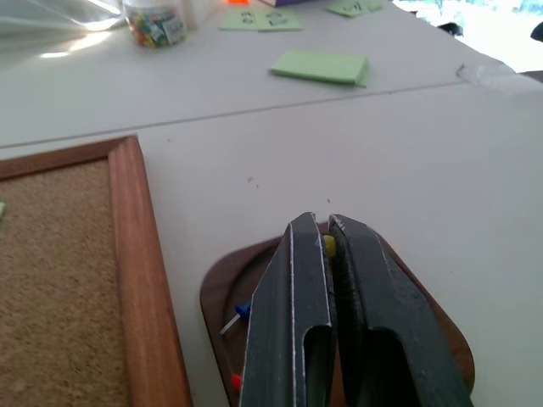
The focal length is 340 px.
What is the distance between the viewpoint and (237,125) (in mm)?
260

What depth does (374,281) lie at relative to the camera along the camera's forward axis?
0.064 m

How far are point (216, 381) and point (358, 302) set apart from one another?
9.0 cm

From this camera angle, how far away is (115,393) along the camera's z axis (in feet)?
0.384

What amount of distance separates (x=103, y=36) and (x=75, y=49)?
0.045 metres

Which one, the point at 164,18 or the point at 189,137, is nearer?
the point at 189,137

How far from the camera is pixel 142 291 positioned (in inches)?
5.60

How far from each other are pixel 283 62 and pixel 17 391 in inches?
12.69

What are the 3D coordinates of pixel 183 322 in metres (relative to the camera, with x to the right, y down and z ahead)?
(-0.036, 0.052, 0.143)

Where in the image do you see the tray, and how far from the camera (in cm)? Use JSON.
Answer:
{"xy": [212, 297], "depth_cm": 14.2}

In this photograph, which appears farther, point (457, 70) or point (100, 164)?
point (457, 70)

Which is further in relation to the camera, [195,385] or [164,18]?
[164,18]

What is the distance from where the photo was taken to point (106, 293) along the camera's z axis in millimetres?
143

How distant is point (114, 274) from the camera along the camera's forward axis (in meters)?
0.150

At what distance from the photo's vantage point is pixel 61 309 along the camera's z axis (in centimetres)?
13.7

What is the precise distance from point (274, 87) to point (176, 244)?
7.57 inches

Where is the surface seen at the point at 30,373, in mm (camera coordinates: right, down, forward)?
(-87, 62, 120)

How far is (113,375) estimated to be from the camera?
121 millimetres
